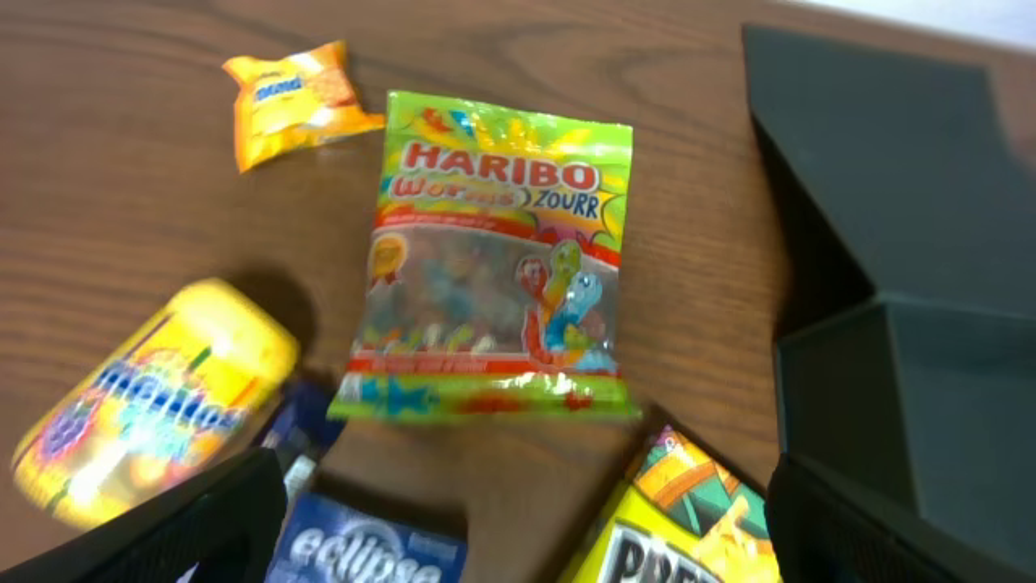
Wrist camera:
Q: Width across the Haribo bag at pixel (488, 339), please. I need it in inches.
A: 5.1
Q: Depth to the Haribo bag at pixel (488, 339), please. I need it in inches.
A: 10.0
